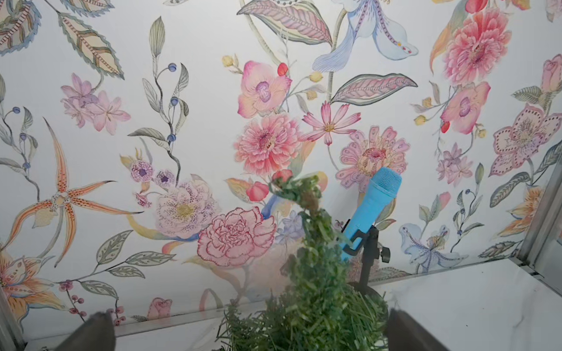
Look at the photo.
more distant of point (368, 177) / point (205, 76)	point (368, 177)
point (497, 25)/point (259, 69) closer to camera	point (259, 69)
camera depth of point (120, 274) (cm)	53.8
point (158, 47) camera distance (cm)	40.2
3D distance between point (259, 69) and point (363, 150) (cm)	24.8
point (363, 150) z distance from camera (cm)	57.2
